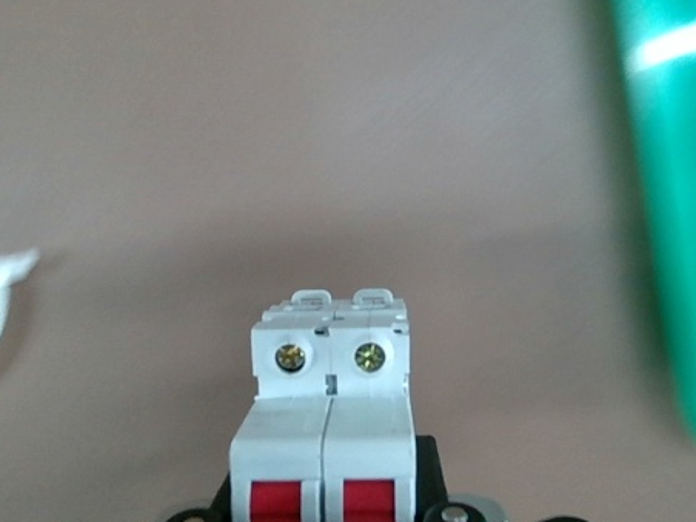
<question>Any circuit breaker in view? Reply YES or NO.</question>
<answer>YES</answer>
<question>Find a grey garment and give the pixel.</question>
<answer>I don't see a grey garment.</answer>
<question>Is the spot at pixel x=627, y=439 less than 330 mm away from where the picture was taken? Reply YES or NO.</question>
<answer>YES</answer>
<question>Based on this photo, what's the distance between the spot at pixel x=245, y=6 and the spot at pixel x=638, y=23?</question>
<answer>The real-world distance between the spot at pixel x=245, y=6 and the spot at pixel x=638, y=23 is approximately 154 mm.</answer>
